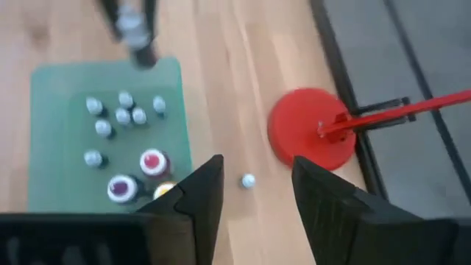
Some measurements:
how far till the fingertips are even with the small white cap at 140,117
0.23 m

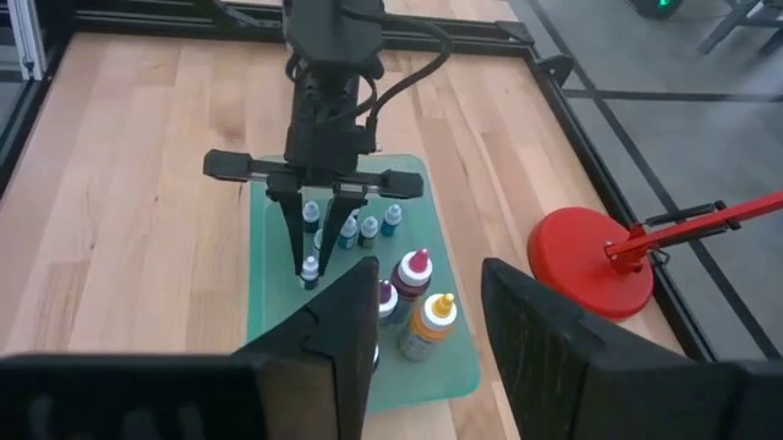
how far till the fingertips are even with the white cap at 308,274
0.22 m

